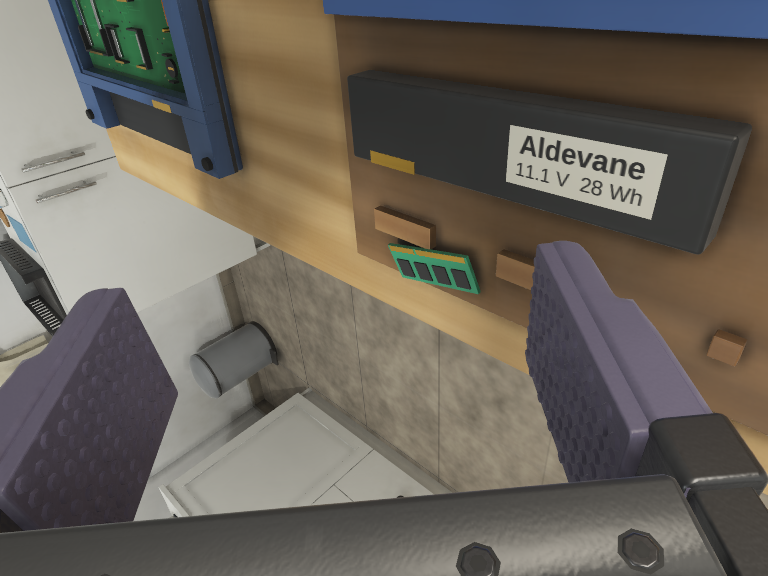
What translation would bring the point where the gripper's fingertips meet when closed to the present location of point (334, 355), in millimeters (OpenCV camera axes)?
(-206, 287, 2148)

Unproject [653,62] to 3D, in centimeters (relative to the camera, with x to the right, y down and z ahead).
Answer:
(10.8, -9.0, 20.8)

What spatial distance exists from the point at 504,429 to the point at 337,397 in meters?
0.980

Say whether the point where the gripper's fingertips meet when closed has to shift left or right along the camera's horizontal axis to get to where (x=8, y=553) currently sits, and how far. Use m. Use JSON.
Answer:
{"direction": "left", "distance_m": 0.035}

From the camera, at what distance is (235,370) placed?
8.369 ft

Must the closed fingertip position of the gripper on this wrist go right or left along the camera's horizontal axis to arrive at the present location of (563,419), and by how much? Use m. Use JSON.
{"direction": "right", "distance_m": 0.049}

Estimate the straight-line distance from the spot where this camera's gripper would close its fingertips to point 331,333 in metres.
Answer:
2.096

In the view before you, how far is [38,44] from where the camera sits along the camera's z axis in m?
1.392

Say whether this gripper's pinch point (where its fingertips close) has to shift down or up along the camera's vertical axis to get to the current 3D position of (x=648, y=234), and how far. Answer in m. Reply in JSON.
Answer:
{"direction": "up", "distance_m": 0.032}

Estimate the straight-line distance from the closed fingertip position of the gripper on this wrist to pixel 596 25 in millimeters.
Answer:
163

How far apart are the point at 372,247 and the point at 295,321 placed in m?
2.055

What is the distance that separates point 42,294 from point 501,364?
1682 mm

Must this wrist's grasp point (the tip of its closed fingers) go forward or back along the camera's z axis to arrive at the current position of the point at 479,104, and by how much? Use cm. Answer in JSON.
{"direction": "forward", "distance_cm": 11.8}

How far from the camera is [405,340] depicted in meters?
1.848

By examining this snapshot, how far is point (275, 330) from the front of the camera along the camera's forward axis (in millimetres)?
2602

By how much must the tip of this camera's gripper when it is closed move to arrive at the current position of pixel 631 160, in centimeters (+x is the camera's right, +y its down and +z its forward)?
(11.2, -6.1, 8.0)

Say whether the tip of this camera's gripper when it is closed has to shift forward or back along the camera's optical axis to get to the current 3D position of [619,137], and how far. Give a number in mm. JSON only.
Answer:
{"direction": "forward", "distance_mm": 80}

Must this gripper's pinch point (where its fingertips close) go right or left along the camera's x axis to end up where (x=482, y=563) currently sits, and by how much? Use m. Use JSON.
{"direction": "right", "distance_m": 0.022}

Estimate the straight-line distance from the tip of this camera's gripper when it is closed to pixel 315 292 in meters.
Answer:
2.034

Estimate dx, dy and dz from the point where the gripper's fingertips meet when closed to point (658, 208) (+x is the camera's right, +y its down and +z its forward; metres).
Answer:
(0.123, -0.042, 0.082)
